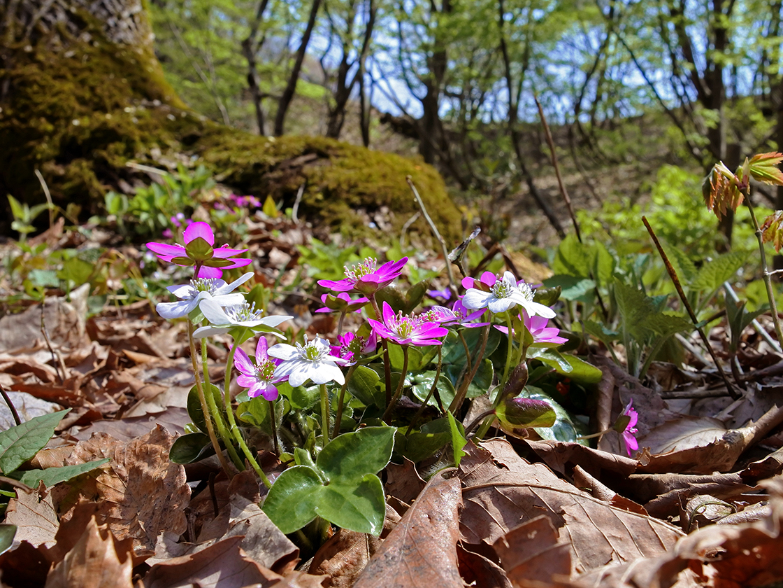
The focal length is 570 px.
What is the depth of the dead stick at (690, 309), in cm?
25.4
